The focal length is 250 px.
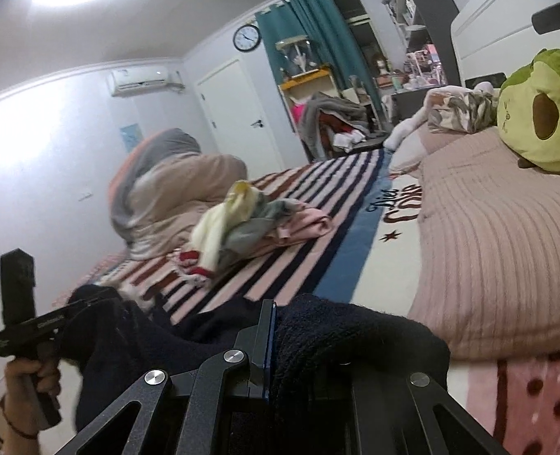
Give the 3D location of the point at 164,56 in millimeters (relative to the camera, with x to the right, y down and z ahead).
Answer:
(-1666, -2505, 2777)

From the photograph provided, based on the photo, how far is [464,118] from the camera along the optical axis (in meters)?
0.500

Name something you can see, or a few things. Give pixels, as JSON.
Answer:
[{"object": "ribbed pink pillow", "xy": [520, 252]}]

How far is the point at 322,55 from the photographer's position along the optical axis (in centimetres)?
240.2

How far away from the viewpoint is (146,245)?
2.916 feet

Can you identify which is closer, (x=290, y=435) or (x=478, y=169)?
(x=290, y=435)

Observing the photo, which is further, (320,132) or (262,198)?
(320,132)

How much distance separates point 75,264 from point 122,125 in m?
1.600

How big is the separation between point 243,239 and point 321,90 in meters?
2.643

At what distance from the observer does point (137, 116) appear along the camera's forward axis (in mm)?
2484

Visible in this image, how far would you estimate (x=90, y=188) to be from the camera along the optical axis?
1946 millimetres

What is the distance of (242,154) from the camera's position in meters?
3.528

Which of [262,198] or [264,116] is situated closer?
[262,198]

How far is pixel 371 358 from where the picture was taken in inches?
2.88

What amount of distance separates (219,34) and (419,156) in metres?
3.491

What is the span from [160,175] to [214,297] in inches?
24.20

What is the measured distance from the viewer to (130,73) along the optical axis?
2.235 m

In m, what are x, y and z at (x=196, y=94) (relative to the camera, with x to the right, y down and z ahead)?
(-1.259, -2.038, 3.337)
